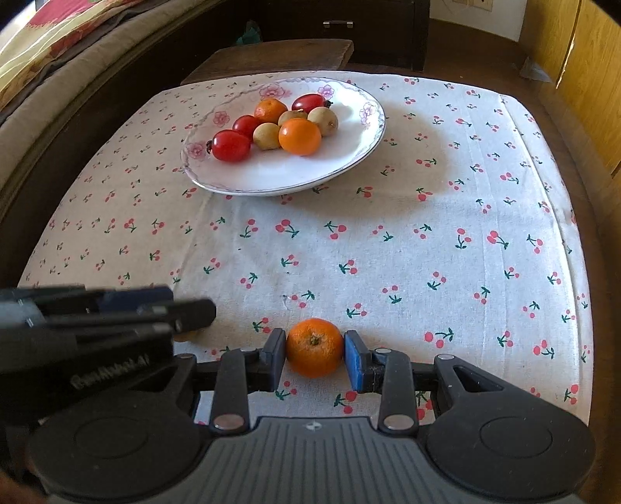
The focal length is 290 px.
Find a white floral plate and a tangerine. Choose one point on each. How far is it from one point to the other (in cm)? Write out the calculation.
White floral plate: pixel (270, 172), depth ~ 23.5 cm
Tangerine: pixel (315, 343), depth ~ 13.4 cm
Gap in the image plane ~ 12.4 cm
Depth gap = 23.5 - 13.4 = 10.1 cm
Total distance = sqrt(gap in the image plane**2 + depth gap**2) = sqrt(12.4**2 + 10.1**2) = 16.0 cm
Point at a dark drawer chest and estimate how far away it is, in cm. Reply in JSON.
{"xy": [387, 32], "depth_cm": 63.5}
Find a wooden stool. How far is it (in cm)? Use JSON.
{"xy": [302, 53], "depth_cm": 37.1}
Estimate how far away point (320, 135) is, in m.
0.225
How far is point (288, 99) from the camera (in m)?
0.277
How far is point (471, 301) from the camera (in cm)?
16.9
